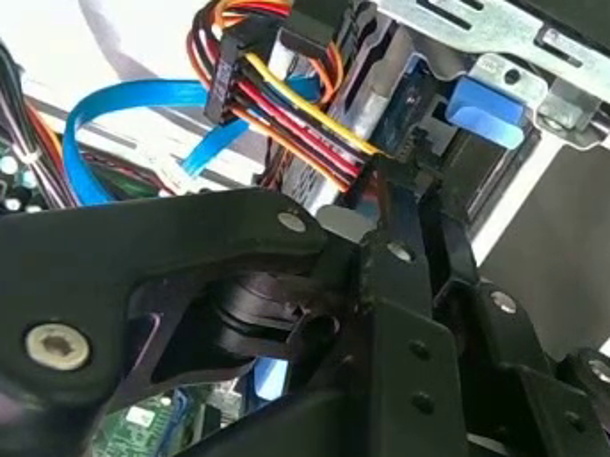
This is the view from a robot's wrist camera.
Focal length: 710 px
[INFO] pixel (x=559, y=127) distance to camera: 152 millimetres
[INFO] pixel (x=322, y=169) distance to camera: 160 millimetres
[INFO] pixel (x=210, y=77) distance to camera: 162 millimetres
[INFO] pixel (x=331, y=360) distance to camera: 96 millimetres
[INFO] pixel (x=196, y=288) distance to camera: 97 millimetres
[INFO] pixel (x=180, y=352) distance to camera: 111 millimetres
